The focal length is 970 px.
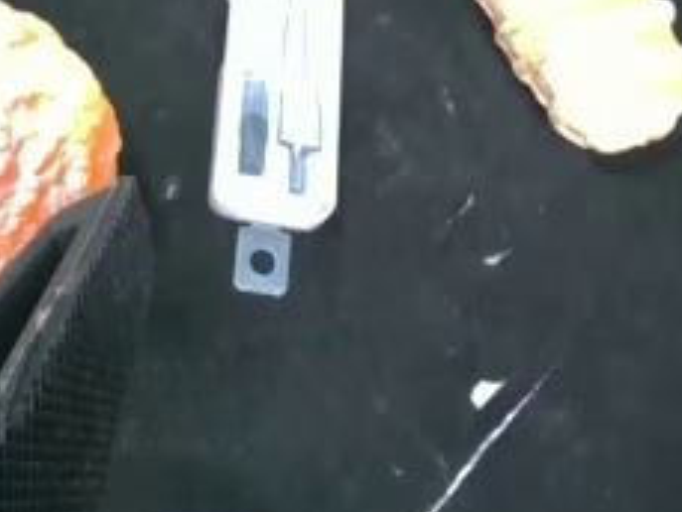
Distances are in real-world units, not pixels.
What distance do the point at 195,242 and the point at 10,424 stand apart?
190 mm

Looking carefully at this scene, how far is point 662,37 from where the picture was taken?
332mm

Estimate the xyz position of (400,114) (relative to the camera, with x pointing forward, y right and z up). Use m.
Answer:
(0.316, 0.020, 0.047)

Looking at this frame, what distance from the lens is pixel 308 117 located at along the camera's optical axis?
0.295 meters

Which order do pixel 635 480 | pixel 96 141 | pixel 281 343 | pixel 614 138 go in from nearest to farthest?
1. pixel 96 141
2. pixel 281 343
3. pixel 635 480
4. pixel 614 138

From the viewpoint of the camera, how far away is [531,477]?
0.283m

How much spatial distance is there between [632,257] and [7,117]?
0.689 feet

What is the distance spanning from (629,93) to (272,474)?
0.575 ft

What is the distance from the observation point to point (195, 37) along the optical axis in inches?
11.80

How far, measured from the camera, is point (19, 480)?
0.087m

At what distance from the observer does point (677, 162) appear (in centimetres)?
35.3

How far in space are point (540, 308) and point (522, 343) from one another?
0.015 m

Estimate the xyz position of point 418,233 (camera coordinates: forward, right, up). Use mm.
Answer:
(301, 25, 7)

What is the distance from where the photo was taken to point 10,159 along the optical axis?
0.214m

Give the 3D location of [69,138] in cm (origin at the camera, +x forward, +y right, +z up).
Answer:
(22.3, -6.1, 2.7)

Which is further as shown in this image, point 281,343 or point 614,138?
point 614,138

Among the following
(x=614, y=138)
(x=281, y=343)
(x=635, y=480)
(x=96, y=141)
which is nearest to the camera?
(x=96, y=141)

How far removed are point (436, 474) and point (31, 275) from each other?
0.190m

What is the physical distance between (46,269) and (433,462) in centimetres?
18.7

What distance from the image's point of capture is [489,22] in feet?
1.134

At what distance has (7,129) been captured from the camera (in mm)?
214

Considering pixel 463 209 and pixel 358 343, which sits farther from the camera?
pixel 463 209
